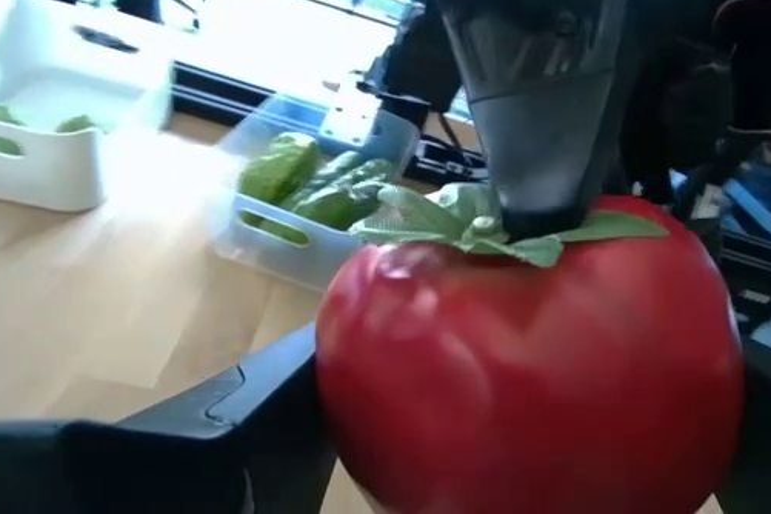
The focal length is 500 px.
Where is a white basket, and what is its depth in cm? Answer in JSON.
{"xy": [48, 74], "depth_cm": 47.6}
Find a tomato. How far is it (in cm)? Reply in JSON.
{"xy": [531, 385], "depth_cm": 6.4}
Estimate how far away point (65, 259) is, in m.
0.365
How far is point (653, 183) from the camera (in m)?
0.157
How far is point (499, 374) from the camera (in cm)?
6.4
